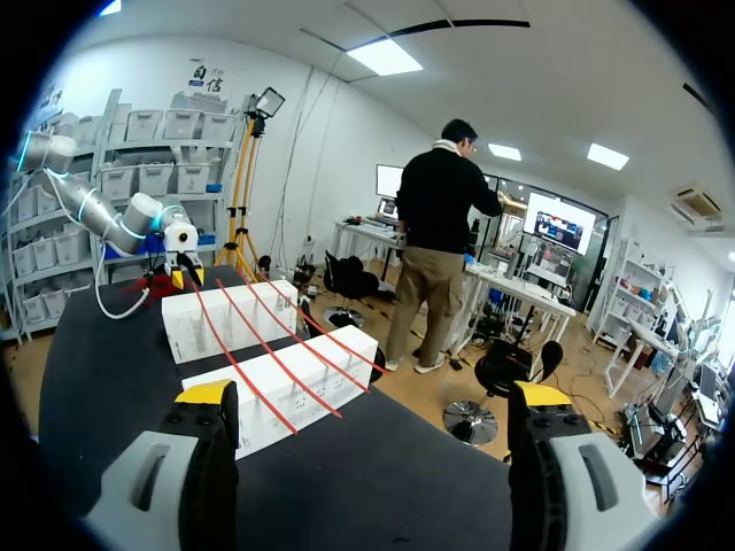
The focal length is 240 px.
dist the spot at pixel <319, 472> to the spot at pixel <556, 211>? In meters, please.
approx 2.103 m
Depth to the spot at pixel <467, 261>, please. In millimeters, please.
Estimated at 1782 mm.
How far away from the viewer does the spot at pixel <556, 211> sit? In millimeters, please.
I'd estimate 1457 mm.
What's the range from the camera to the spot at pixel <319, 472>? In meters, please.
About 0.232 m.
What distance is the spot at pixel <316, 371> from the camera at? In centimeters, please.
The spot at pixel <316, 371> sits about 27.7 cm away.
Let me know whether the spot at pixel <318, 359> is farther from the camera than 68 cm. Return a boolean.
False
